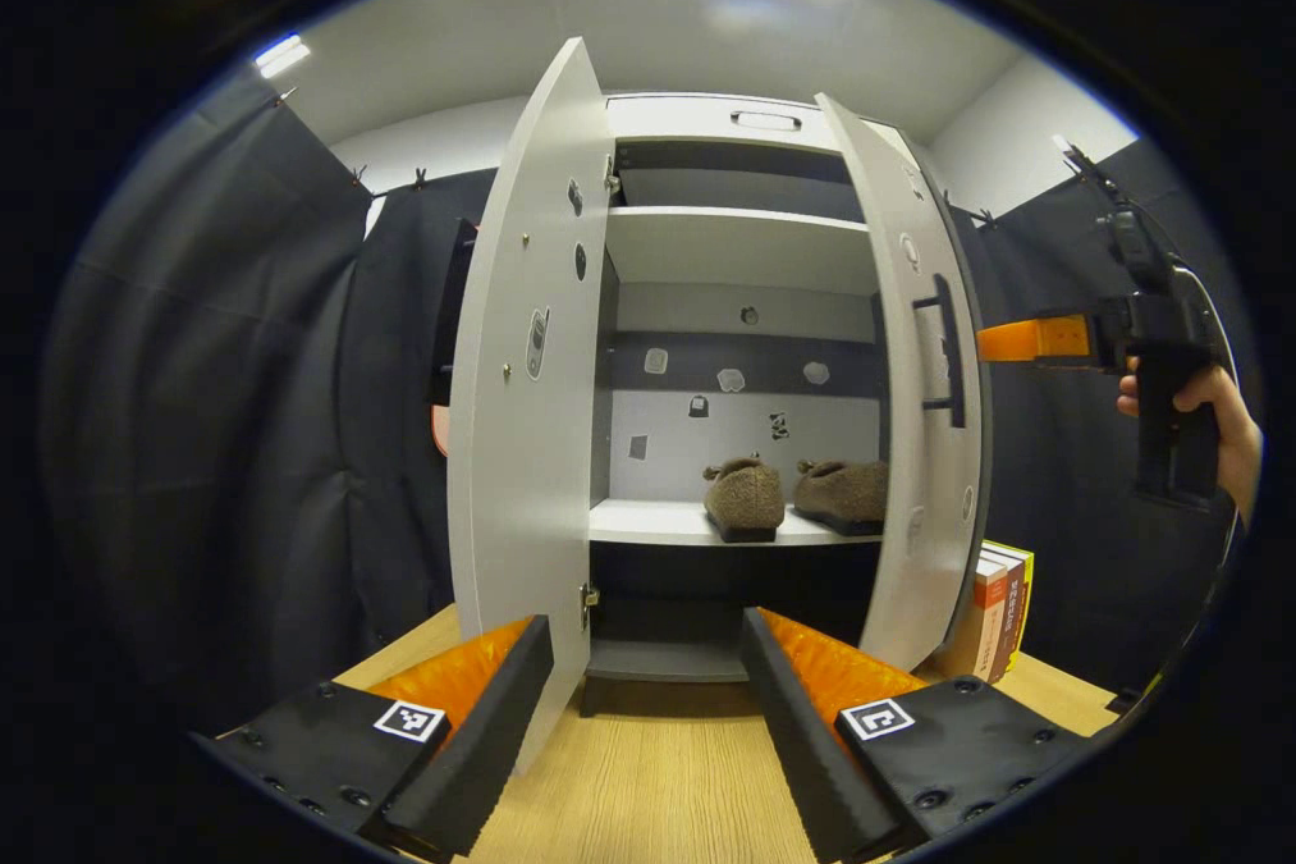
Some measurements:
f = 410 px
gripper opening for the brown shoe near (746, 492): 8.4 centimetres
